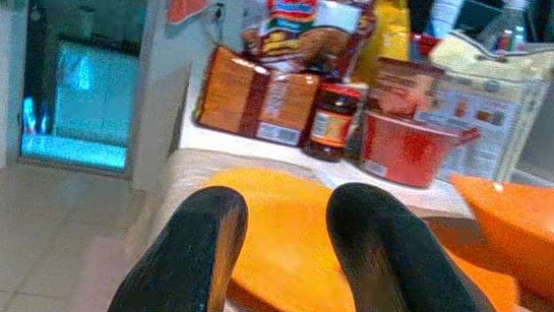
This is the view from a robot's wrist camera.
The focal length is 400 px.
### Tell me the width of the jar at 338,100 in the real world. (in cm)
Approx. 5.5 centimeters.

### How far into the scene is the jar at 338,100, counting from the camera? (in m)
Approx. 0.563 meters.

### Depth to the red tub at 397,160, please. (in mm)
Approx. 527 millimeters.

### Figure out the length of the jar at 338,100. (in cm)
Approx. 11.1 centimeters.

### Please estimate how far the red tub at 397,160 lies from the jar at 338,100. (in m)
Approx. 0.116 meters.

